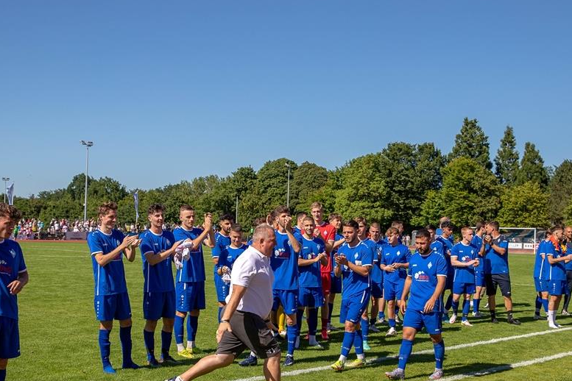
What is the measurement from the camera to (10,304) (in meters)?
6.44

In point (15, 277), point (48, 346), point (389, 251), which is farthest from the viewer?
point (389, 251)

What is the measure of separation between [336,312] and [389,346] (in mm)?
4806

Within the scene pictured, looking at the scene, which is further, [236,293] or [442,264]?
[442,264]

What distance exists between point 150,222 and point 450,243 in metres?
7.22

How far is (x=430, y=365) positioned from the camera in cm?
964

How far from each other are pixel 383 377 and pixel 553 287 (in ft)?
22.2

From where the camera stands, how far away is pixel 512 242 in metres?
70.8

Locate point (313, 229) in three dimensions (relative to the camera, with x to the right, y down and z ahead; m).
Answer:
(0.44, 0.63, 10.22)

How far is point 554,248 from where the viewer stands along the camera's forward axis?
47.0 ft

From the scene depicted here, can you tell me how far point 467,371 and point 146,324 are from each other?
4.81 metres

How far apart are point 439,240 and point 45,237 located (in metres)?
60.0

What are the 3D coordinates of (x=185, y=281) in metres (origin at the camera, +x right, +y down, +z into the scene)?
(-1.55, 1.41, 9.77)

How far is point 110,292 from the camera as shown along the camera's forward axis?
853cm

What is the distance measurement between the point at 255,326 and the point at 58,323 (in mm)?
7341

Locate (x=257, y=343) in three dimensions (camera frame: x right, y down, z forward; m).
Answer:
(-0.32, 1.69, 6.95)

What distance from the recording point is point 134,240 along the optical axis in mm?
7773

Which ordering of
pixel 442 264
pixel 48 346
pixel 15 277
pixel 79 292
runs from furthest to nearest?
1. pixel 79 292
2. pixel 48 346
3. pixel 442 264
4. pixel 15 277

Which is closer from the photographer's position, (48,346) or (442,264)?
(442,264)

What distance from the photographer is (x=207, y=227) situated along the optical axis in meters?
8.89

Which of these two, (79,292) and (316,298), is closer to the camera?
(316,298)

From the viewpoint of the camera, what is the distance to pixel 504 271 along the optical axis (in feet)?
49.0

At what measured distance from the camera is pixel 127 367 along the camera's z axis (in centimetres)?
897
